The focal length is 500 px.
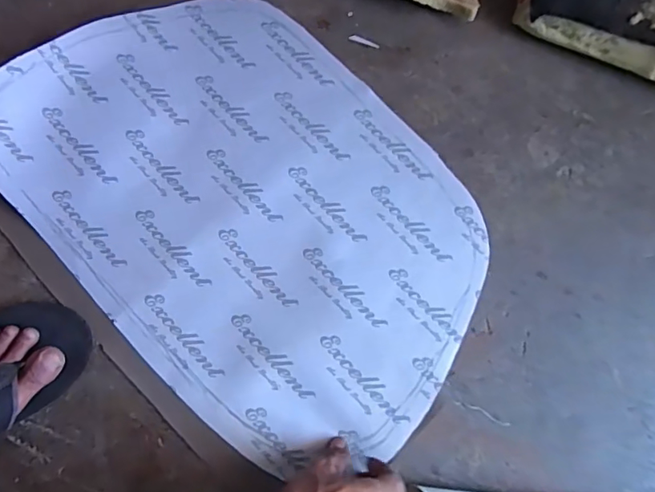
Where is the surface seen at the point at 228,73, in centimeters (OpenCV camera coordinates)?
(-12.2, -21.2, 59.7)

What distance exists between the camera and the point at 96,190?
21.32 inches

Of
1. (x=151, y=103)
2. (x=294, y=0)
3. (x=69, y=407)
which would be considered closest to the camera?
(x=69, y=407)

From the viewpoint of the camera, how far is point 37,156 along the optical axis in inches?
20.61

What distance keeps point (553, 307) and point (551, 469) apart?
16.8cm

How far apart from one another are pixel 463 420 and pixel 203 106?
455 mm

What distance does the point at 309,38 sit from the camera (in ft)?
2.040

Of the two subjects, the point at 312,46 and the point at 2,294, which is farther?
the point at 312,46

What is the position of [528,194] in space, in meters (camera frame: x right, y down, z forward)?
(0.228, -0.061, 0.630)

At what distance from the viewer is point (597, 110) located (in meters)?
0.664

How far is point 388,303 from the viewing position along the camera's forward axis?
570 millimetres

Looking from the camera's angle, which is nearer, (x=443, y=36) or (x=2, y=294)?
(x=2, y=294)

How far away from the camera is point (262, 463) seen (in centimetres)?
51.9

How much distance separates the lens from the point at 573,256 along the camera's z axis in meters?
0.626

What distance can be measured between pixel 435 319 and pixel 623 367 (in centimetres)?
21.0

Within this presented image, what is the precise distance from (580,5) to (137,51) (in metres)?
0.510

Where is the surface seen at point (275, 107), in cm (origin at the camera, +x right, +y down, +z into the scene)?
(-6.5, -16.8, 59.6)

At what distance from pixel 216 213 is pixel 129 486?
0.985 feet

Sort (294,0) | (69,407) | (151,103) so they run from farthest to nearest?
(294,0), (151,103), (69,407)

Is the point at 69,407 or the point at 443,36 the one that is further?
the point at 443,36

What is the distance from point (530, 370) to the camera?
1.952 feet

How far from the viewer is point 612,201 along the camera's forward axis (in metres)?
0.645

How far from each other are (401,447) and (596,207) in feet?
1.174
